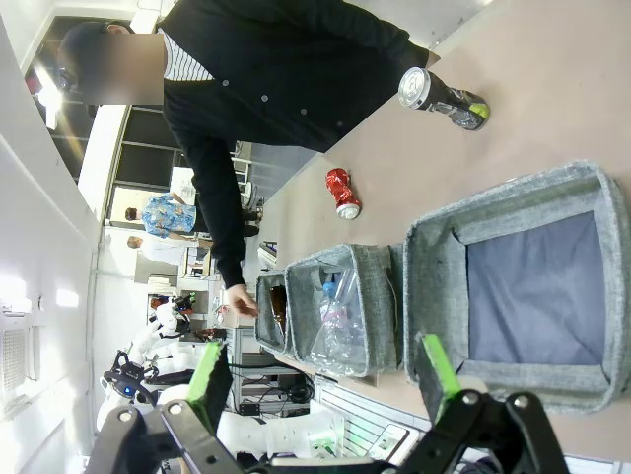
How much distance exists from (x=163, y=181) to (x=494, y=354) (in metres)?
5.788

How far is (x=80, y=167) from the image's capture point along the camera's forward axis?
4.466m

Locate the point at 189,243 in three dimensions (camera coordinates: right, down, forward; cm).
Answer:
(-169.4, -1.8, 457.8)

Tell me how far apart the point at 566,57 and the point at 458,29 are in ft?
5.318

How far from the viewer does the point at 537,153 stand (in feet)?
1.213

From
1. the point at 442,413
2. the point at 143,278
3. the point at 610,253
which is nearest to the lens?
the point at 442,413

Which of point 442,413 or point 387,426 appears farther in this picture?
point 387,426

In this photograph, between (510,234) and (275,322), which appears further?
(275,322)

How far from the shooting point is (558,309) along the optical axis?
0.326 meters

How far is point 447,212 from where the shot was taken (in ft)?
1.351

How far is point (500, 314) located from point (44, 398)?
12.793ft

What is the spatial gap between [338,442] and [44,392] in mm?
3336

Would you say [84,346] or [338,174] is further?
[84,346]

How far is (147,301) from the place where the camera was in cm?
503.7

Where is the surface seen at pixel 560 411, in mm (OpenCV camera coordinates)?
(223, 152, 245)

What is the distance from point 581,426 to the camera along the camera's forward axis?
0.886 ft

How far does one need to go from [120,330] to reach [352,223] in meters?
5.203

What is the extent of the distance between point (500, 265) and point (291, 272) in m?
0.479

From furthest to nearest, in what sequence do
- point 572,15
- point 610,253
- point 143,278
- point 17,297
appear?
1. point 143,278
2. point 17,297
3. point 572,15
4. point 610,253

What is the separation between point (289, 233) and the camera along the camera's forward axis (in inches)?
45.15

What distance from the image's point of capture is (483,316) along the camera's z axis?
0.426m

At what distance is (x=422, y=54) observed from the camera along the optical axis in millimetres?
647

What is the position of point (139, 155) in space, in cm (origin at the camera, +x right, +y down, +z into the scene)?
(-290.4, -146.6, 524.4)
